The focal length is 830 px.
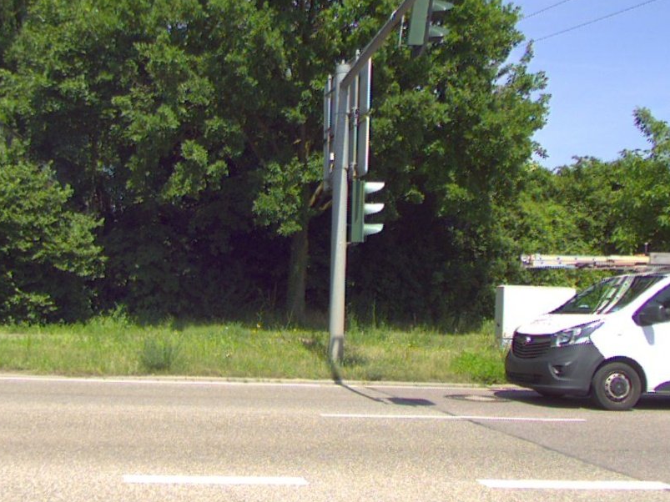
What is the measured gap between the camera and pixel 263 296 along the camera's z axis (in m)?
27.3

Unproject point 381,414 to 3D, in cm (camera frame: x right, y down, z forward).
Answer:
(52, 189, 1023)

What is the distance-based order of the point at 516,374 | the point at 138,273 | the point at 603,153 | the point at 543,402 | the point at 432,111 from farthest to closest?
1. the point at 603,153
2. the point at 138,273
3. the point at 432,111
4. the point at 516,374
5. the point at 543,402

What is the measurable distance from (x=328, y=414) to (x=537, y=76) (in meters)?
16.6

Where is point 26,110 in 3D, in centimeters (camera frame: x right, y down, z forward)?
(-816, -364, 2107)

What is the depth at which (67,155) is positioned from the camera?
81.2ft

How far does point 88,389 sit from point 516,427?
18.6ft

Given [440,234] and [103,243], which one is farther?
[440,234]

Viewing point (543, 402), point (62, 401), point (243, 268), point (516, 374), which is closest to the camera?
point (62, 401)

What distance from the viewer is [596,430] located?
984 cm

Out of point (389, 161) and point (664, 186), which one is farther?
point (664, 186)

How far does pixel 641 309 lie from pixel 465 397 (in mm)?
2588

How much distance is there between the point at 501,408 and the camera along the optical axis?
37.9ft

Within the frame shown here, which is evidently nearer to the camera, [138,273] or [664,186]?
[138,273]

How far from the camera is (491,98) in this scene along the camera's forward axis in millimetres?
23807

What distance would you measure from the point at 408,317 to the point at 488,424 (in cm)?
1729

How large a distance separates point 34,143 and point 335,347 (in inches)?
446

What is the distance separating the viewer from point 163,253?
23.5m

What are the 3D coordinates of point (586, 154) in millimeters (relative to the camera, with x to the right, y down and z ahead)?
(8405, -3199, 31407)

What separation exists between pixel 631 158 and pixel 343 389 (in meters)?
18.8

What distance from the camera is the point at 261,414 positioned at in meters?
9.77

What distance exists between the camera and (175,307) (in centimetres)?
2451

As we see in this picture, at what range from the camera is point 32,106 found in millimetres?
20934
